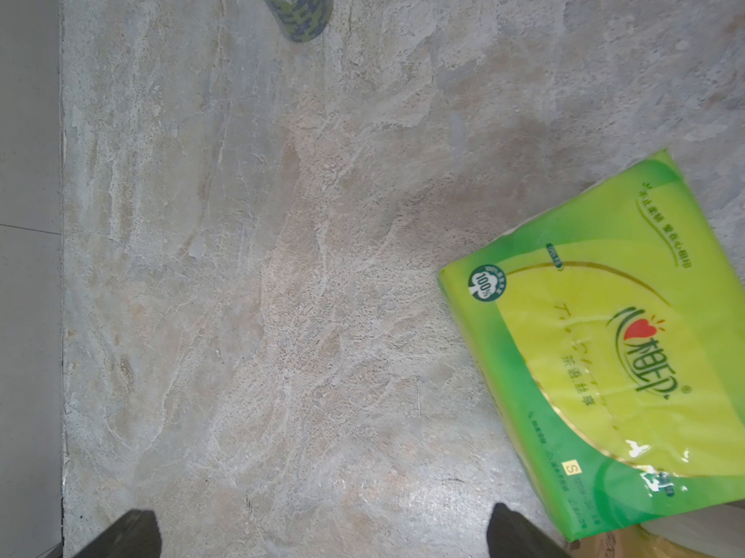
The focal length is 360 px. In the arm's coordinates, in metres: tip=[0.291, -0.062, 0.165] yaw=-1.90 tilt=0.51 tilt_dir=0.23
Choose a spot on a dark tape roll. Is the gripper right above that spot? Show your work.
Dark tape roll: pixel (297, 7)
Spot straight below the gripper: (391, 385)
Gap right in the image ≈ -0.053 m
Gap up in the image ≈ 0.221 m
Image right, in the arm's axes = (cos(yaw), sin(yaw)) = (cos(-1.90), sin(-1.90)) = (-0.323, -0.946)
Image up, in the arm's axes = (-sin(yaw), cos(yaw)) = (0.946, -0.323)
Move = gap right × image right + gap up × image up = -0.053 × (-0.323, -0.946) + 0.221 × (0.946, -0.323) = (0.226, -0.021) m
Goal = tip + move = (0.291, -0.062) + (0.226, -0.021) = (0.517, -0.083) m
Length of the move = √(0.226² + (-0.021)²) = 0.227 m
Lined up (within 0.02 m)? 0.227 ≥ 0.02, so no
